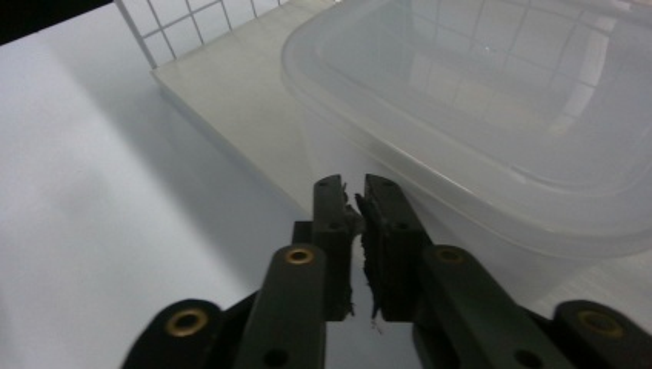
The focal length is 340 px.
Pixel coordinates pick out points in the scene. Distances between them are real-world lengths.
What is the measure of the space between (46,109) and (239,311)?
268mm

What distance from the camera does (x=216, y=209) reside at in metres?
0.178

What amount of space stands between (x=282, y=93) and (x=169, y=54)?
0.422ft

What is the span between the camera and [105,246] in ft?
0.560

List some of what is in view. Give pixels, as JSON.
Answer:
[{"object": "plastic tub", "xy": [492, 116]}]

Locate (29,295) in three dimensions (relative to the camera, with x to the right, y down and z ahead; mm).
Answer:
(-140, 53, 158)

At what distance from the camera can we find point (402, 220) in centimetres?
7.9

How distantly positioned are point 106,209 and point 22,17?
0.297 meters

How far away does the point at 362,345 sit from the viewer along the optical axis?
13.5cm

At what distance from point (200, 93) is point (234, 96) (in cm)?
2.4

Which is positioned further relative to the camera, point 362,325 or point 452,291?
point 362,325

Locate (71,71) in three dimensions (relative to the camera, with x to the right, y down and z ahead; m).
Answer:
(-0.205, -0.091, 0.268)

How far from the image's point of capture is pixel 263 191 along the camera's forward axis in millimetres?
183

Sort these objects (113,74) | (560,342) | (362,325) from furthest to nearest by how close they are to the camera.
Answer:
(113,74)
(362,325)
(560,342)

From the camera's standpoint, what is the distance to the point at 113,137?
218 mm

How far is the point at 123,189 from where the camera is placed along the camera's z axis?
0.192 metres

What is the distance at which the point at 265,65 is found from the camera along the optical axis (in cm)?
22.6

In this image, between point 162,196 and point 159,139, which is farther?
point 159,139
